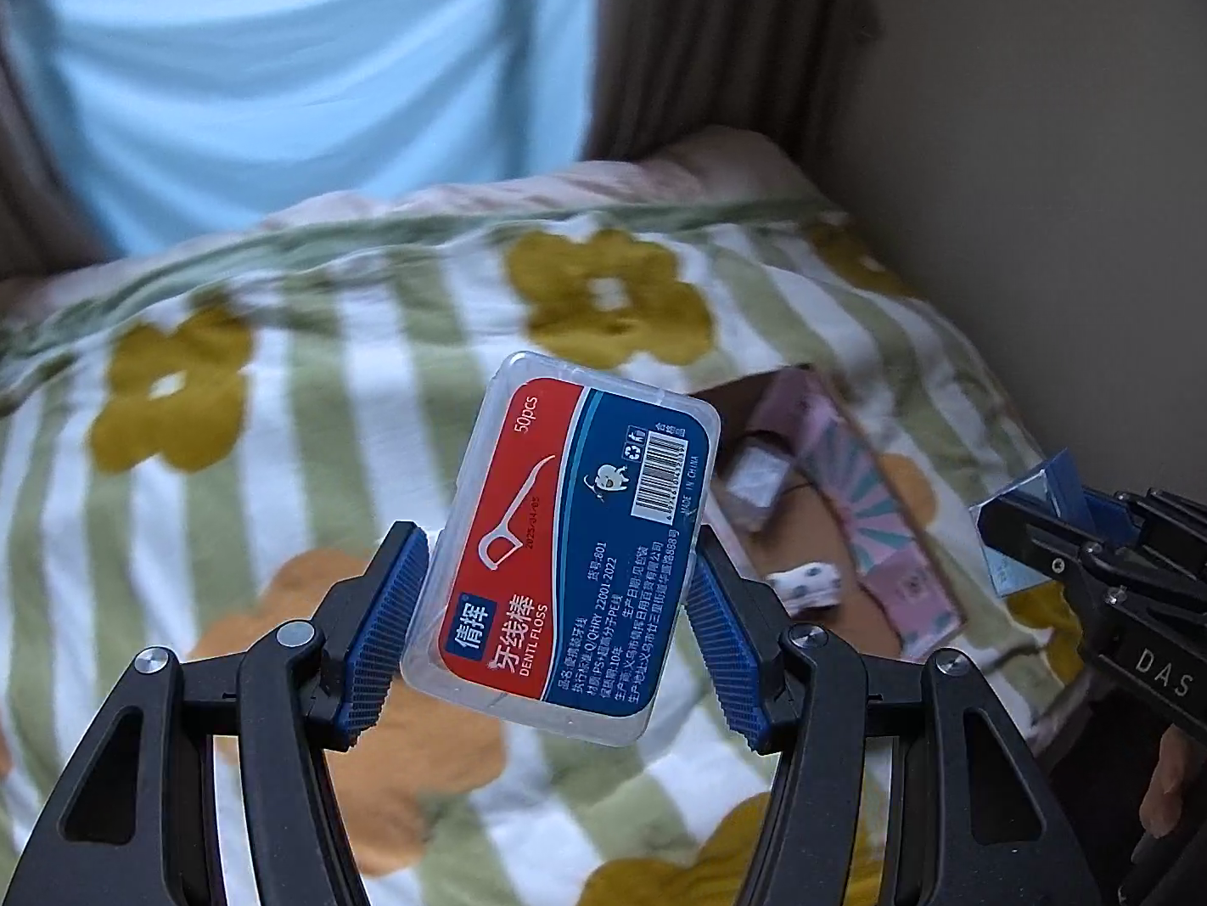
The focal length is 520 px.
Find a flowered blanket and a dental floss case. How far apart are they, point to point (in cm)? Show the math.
Flowered blanket: pixel (169, 462), depth ~ 44.6 cm
Dental floss case: pixel (564, 550), depth ~ 10.0 cm
Difference in the image plane ~ 41.2 cm
Depth difference = 44.6 - 10.0 = 34.6 cm
Distance = sqrt(difference in the image plane**2 + depth difference**2) = sqrt(41.2**2 + 34.6**2) = 53.8 cm
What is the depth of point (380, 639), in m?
0.08
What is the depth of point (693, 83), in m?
0.84
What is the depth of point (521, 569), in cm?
9.9
